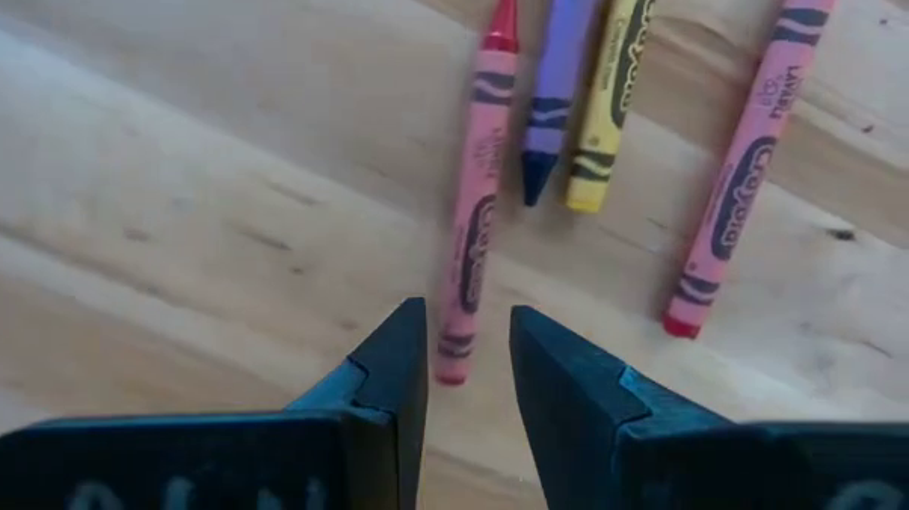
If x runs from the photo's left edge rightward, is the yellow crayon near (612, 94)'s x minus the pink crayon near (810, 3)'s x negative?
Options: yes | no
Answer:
yes
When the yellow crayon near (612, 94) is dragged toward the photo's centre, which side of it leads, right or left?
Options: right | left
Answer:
left
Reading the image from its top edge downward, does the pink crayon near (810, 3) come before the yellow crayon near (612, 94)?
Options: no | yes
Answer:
yes
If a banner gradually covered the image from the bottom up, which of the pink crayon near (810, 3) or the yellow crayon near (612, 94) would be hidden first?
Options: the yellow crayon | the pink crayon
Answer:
the yellow crayon
